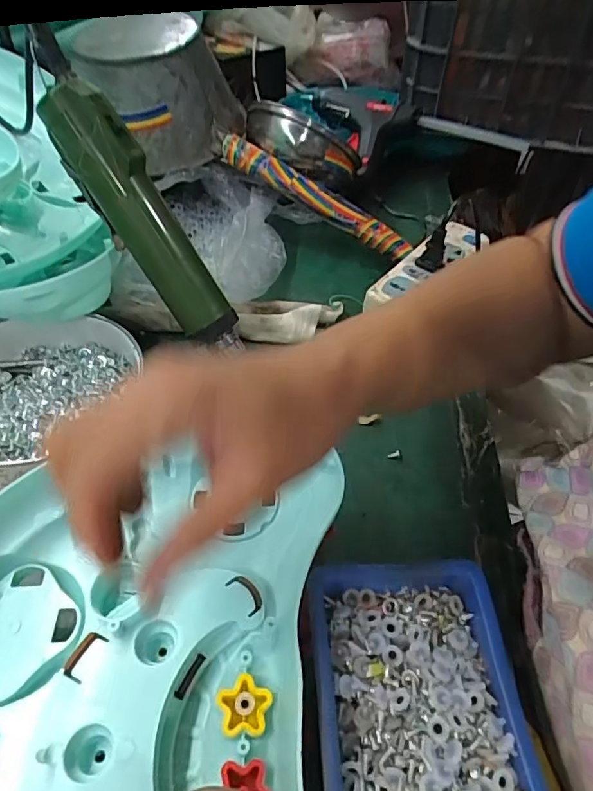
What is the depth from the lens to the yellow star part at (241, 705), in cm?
24.9
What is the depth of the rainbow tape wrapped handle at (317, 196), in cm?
51.8
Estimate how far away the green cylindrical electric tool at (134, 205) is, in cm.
34.5
